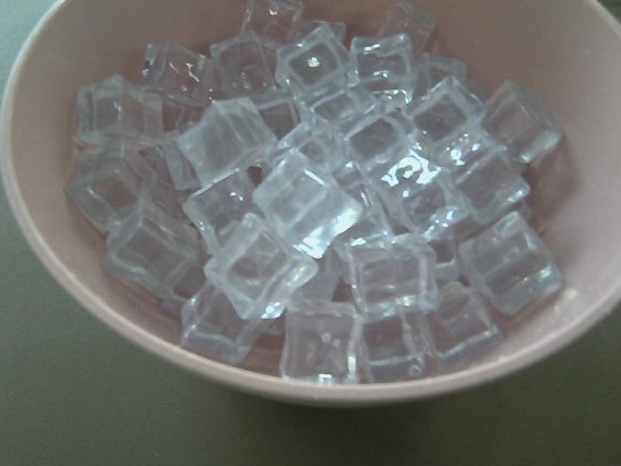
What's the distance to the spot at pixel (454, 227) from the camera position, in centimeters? 18.7cm
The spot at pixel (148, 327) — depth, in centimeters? 15.3cm
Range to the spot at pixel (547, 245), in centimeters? 18.4cm
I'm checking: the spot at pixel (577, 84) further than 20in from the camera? No
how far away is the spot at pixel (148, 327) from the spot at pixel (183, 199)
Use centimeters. 5.2cm
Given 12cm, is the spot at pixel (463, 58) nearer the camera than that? No
